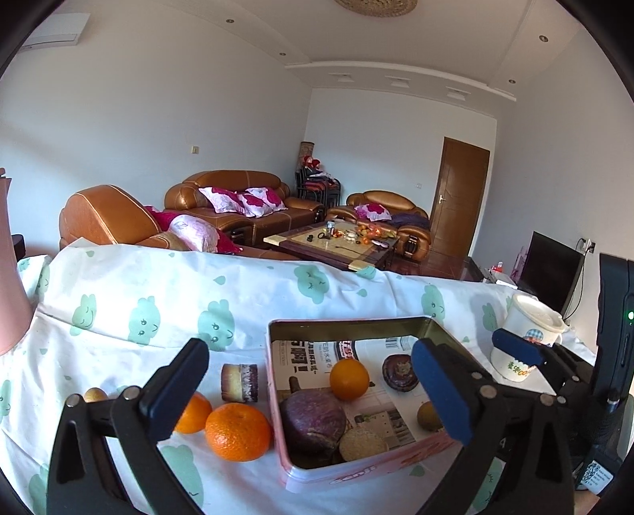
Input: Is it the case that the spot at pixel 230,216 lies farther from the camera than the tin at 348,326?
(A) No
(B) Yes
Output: B
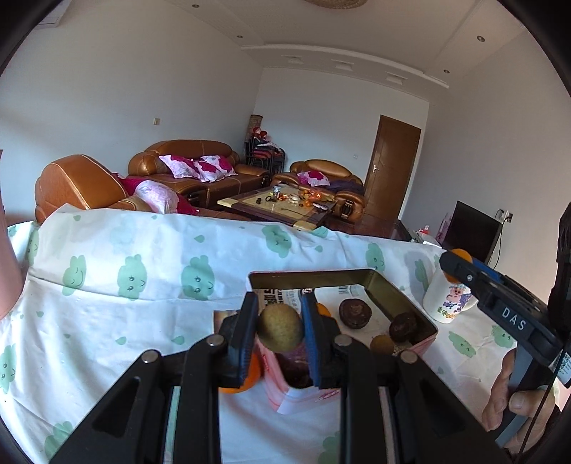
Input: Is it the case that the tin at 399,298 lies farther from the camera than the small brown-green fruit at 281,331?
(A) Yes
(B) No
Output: A
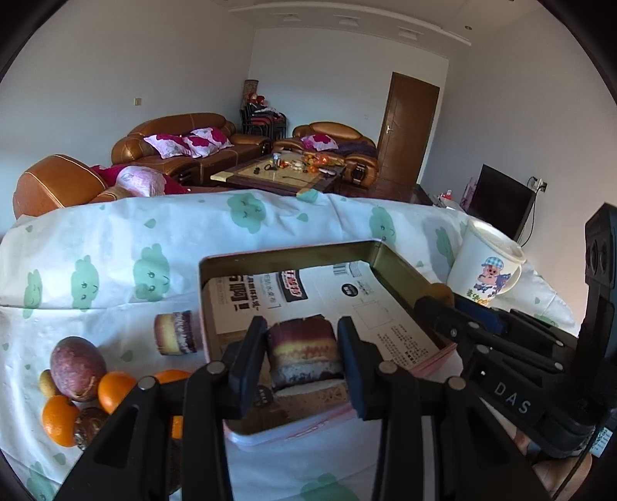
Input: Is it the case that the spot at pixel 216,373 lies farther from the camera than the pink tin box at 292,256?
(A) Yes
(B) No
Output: B
